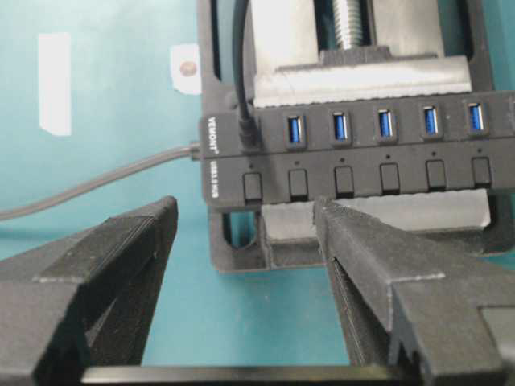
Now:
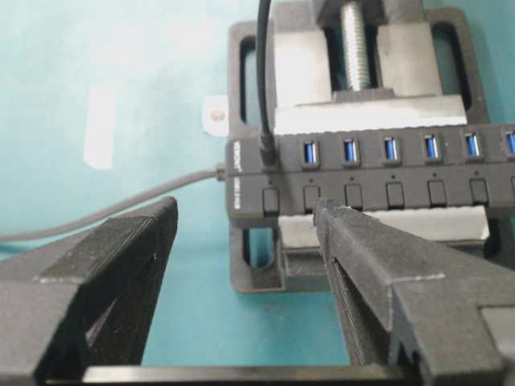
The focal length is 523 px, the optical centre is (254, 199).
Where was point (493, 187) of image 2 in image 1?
[497, 167]
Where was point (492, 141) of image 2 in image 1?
[499, 112]
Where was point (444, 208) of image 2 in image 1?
[443, 192]
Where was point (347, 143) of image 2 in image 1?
[337, 117]
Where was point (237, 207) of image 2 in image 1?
[215, 195]
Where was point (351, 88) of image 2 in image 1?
[340, 44]
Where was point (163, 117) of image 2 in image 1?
[126, 72]
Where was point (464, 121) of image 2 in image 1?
[468, 88]
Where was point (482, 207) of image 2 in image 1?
[484, 190]
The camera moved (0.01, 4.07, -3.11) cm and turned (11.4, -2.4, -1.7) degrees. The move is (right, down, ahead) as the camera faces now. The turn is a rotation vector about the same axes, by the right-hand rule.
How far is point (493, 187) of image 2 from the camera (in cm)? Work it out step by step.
Match in image 1: (497, 167)
Lens distortion: small
With the camera's turn undone = (497, 167) rotated by (-11.4, 2.4, 1.7) degrees = (526, 280)
Shift in y = 280 - 187 = 93 px
Pixels from centre = 280 - 199 = 81 px
Depth = (focal length * move down - pixels from centre * move ahead) / shift = (523 * 4.07 - 81 * (-3.11)) / 93 = (2128.61 - (-251.91)) / 93 = 2380.52 / 93 = 25.6 cm
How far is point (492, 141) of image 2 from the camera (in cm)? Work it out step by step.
Match in image 1: (499, 112)
Lens distortion: small
With the camera's turn undone = (499, 112) rotated by (-11.4, 2.4, 1.7) degrees = (524, 224)
Shift in y = 224 - 141 = 83 px
Pixels from centre = 224 - 199 = 25 px
Depth = (focal length * move down - pixels from centre * move ahead) / shift = (523 * 4.07 - 25 * (-3.11)) / 83 = (2128.61 - (-77.75)) / 83 = 2206.36 / 83 = 26.6 cm
